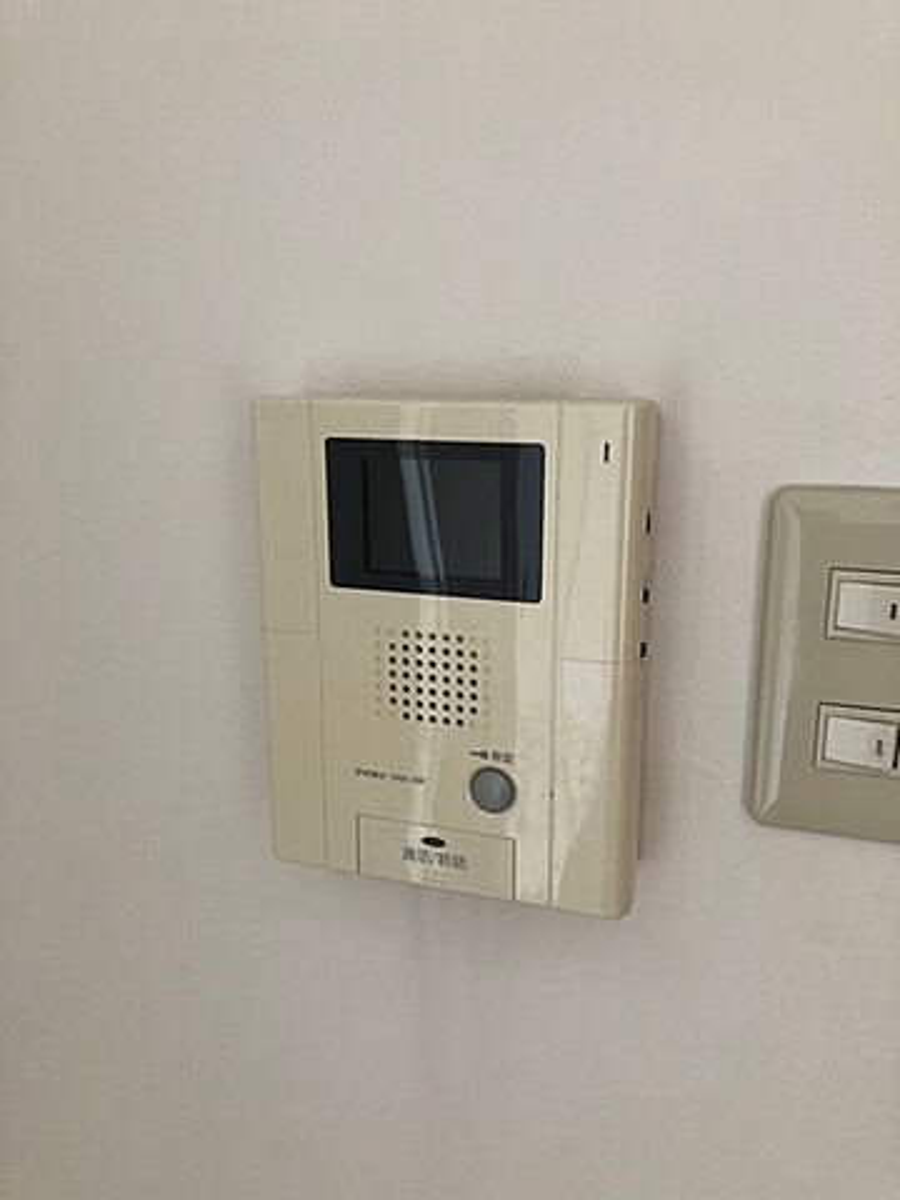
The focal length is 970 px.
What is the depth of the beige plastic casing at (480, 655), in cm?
35.3
